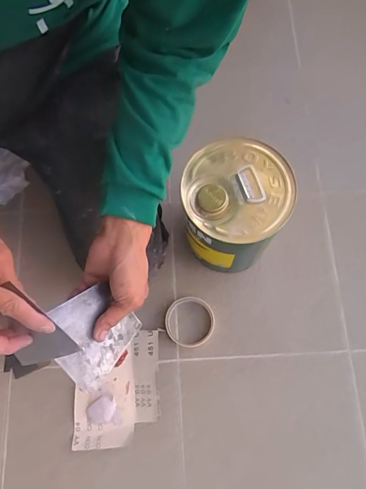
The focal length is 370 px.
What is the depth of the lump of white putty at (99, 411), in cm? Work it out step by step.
Edges: (86, 410), (116, 410)
Physical size ≈ 5.1 cm
Size in pixels = 116 − 86 = 30 px
Distance from the camera = focal length × physical size / size in pixels = 370 × 5.1 / 30 = 62.9 cm
